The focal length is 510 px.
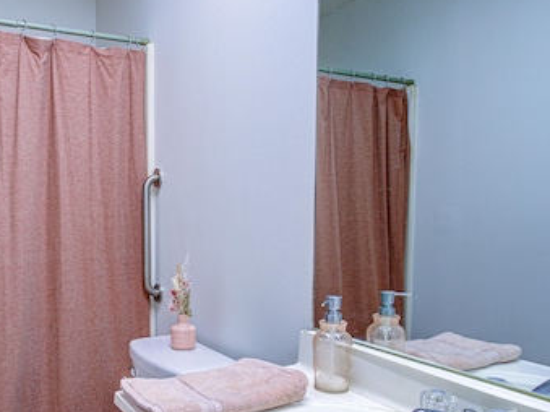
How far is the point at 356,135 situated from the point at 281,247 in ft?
1.11

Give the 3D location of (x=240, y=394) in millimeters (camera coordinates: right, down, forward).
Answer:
(-69, 378, 992)

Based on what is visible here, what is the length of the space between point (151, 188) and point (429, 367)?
4.43 ft

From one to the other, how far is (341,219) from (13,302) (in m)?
1.24

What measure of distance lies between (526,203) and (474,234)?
11 cm

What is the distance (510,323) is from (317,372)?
1.33 ft

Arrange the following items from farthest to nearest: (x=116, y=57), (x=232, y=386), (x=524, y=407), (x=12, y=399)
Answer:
1. (x=116, y=57)
2. (x=12, y=399)
3. (x=232, y=386)
4. (x=524, y=407)

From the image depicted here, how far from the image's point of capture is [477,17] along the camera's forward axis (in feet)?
3.47

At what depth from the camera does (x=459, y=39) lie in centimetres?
109

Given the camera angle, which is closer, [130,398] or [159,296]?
[130,398]

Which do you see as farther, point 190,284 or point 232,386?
point 190,284

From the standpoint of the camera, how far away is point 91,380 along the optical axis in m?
1.88

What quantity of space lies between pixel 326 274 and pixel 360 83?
0.47 meters

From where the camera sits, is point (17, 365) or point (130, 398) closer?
point (130, 398)

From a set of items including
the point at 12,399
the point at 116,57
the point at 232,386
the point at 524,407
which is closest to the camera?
the point at 524,407

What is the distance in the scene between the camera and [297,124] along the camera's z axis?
139cm

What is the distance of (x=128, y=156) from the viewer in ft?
6.68

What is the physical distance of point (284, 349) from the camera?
1376 mm

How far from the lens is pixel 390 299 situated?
1.18 meters

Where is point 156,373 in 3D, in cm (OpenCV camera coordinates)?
(-34, 49, 142)

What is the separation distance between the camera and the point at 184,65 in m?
1.82

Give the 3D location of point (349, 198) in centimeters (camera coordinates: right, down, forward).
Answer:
(17, -1, 131)

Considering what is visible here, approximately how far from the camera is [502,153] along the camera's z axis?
1003 mm
